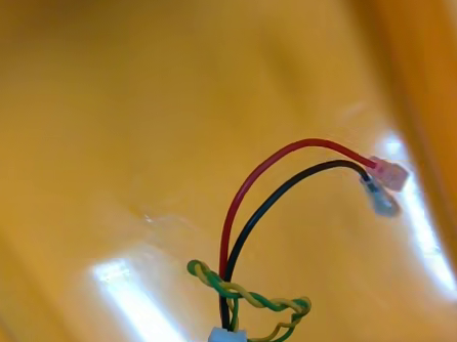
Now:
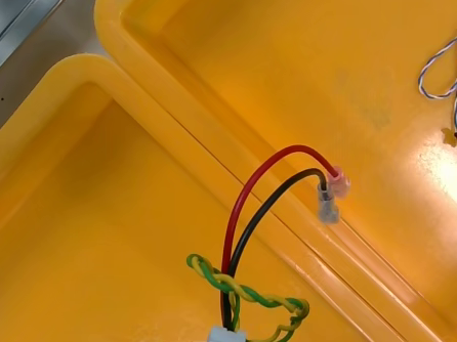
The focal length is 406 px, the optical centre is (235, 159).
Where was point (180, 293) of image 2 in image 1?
[242, 171]
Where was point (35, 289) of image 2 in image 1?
[31, 92]
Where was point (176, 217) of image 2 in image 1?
[283, 55]
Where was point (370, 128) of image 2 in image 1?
out of view
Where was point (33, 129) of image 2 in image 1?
out of view
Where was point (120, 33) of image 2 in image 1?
out of view
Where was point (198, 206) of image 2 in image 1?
[324, 48]
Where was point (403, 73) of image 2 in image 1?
out of view
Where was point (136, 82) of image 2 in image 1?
out of view
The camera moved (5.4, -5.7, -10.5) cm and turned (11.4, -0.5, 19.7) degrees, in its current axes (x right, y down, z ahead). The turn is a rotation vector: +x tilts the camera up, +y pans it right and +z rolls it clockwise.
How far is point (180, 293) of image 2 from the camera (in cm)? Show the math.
Same point in image 1: (242, 171)
Lens distortion: small
Without the rotation = (242, 171) rotated by (-11.4, 0.5, -19.7) degrees = (263, 248)
Shift in x = 263 - 180 = 83 px
Pixels from centre = 263 - 235 = 28 px
Depth = (focal length * move right - pixels from centre * move ahead) / shift = (406 * 5.4 - 28 * (-10.5)) / 83 = (2192.4 - (-294)) / 83 = 2486.4 / 83 = 30.0 cm
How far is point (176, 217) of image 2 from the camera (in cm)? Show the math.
Same point in image 1: (283, 55)
Lens distortion: small
Without the rotation = (283, 55) rotated by (-11.4, 0.5, -19.7) degrees = (262, 126)
Shift in y = 126 - 217 = -91 px
Pixels from centre = 126 - 159 = -33 px
Depth = (focal length * move down - pixels from centre * move ahead) / shift = (406 * (-5.7) - (-33) * (-10.5)) / (-91) = (-2314.2 - 346.5) / (-91) = -2660.7 / (-91) = 29.2 cm
